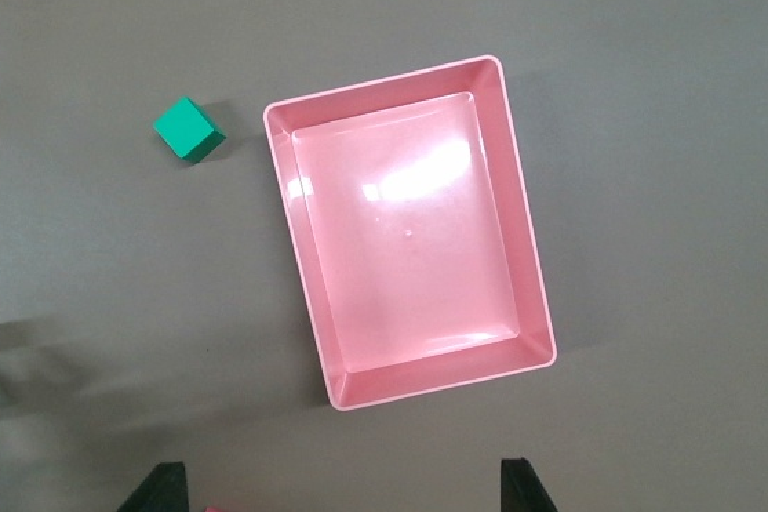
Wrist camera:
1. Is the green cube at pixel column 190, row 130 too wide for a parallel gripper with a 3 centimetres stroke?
Yes
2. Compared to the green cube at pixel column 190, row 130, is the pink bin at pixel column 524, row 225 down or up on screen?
down
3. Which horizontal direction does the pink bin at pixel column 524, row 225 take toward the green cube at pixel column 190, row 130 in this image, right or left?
left
